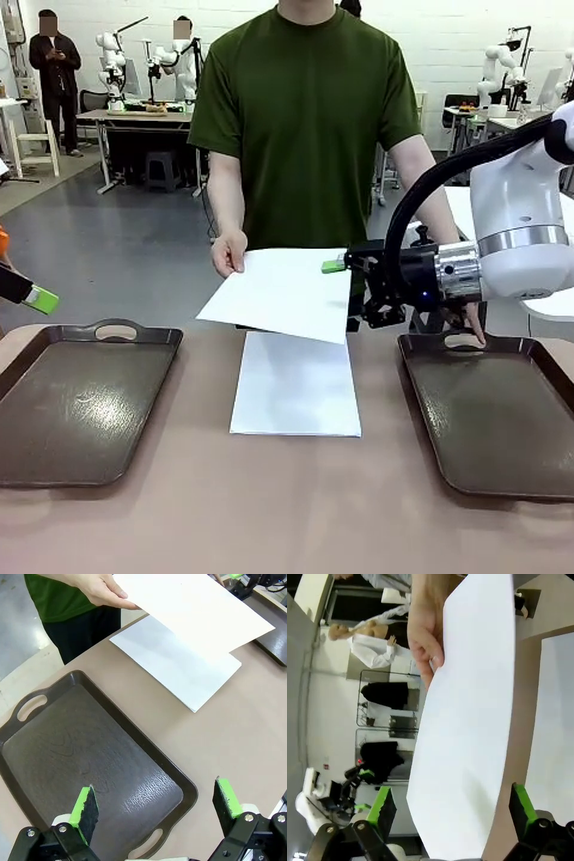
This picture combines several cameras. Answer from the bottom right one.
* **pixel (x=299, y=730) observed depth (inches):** 151.4
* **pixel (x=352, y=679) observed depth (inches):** 167.9
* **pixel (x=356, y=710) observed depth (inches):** 173.5
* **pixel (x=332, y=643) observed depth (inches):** 158.6
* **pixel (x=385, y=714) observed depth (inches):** 179.7
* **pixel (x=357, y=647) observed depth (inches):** 76.4
